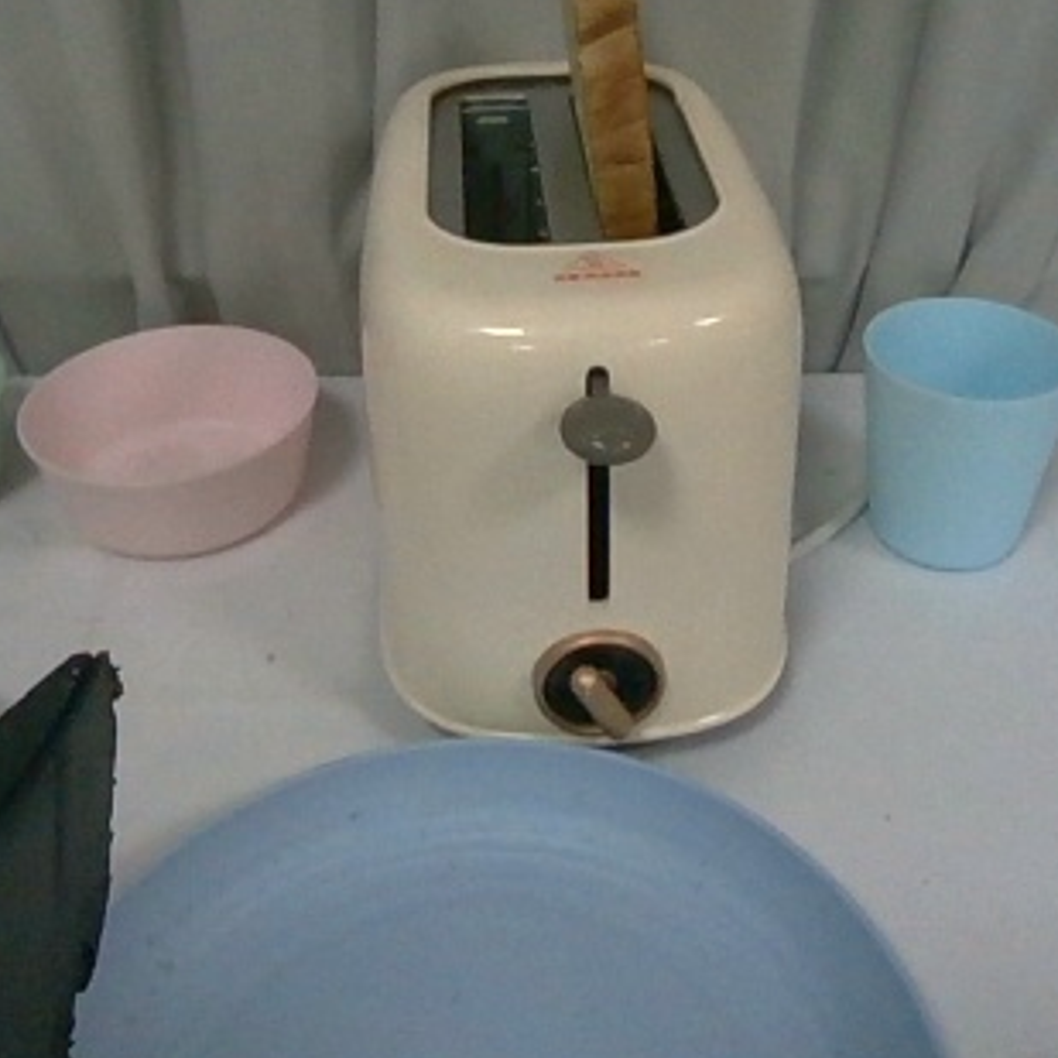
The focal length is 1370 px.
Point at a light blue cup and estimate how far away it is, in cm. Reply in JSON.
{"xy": [929, 494], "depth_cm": 49.1}
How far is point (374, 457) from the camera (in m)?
0.404
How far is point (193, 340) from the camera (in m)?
0.585
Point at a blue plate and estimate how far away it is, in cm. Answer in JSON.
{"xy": [474, 953], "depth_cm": 36.4}
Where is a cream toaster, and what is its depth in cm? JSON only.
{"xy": [580, 392], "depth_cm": 35.9}
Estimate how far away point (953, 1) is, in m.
0.507
